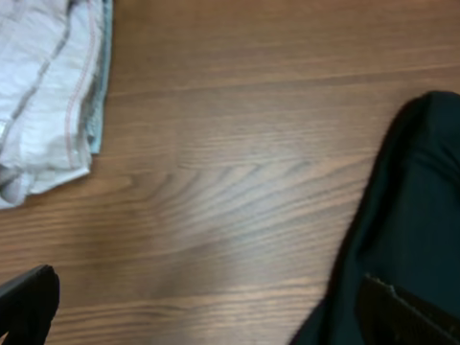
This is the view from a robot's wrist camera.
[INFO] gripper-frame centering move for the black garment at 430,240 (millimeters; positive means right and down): (229, 130)
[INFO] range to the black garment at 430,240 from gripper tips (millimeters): 322
